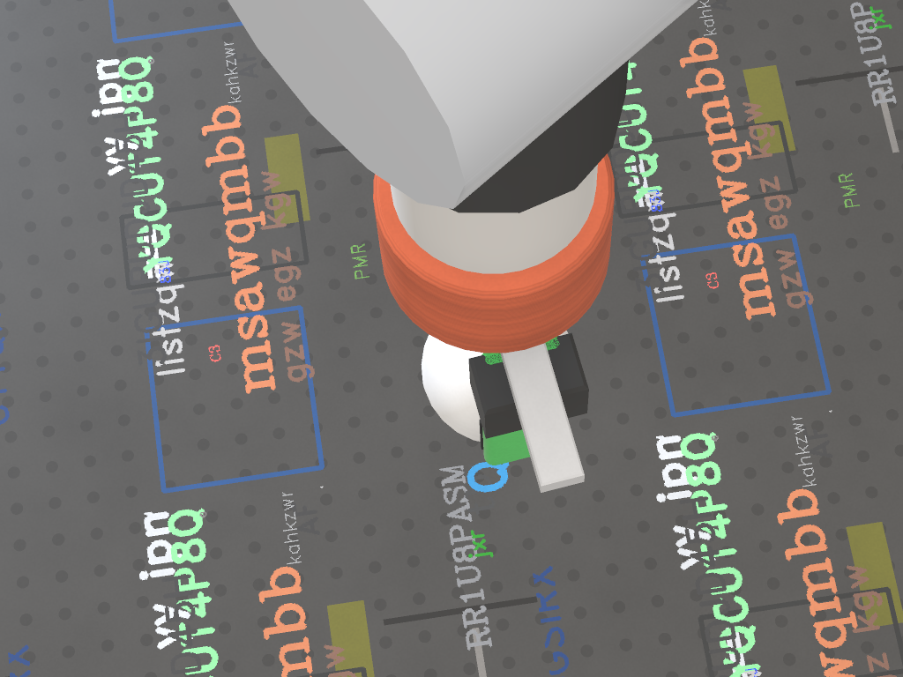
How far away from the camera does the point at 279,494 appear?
0.755 meters

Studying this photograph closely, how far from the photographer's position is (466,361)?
2.057ft

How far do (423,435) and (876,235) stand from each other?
0.174 m

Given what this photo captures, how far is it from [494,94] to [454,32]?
1.5cm

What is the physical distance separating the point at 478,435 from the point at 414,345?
0.460 feet

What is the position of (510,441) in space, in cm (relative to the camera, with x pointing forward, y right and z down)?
(61.8, 1.6, 2.8)

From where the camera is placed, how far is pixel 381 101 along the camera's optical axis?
0.418 meters

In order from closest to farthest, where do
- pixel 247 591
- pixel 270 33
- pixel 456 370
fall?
pixel 270 33 < pixel 456 370 < pixel 247 591

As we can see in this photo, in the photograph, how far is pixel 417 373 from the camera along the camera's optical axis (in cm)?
77.0

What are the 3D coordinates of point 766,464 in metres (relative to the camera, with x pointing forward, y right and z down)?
(0.756, 0.106, 0.042)

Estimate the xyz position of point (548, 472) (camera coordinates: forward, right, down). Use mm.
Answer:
(550, 24, 33)

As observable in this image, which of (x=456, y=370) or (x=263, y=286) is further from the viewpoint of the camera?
(x=263, y=286)

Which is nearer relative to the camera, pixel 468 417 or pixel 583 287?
pixel 583 287

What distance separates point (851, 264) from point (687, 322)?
62 millimetres

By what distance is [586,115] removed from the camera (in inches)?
18.19

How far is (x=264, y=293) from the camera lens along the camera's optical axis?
0.782m

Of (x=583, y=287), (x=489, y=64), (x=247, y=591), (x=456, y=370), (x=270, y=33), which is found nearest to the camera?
(x=489, y=64)

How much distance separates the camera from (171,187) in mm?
798

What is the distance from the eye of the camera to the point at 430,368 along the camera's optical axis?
636 millimetres

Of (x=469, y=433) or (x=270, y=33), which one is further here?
(x=469, y=433)

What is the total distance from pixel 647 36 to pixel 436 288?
11.7 centimetres

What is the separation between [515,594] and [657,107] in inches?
7.35

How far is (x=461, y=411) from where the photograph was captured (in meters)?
0.632
